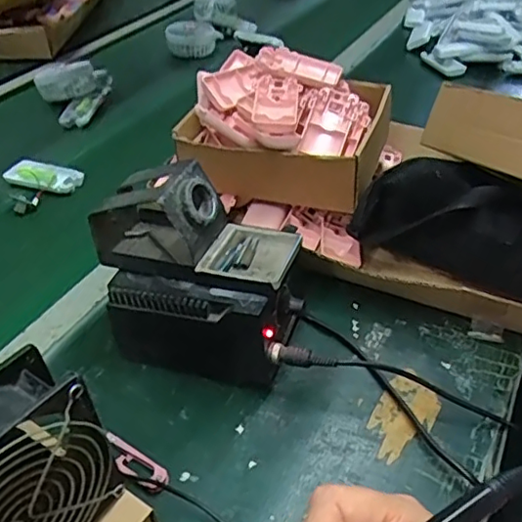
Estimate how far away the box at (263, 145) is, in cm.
67.5
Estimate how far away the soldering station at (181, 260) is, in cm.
51.0
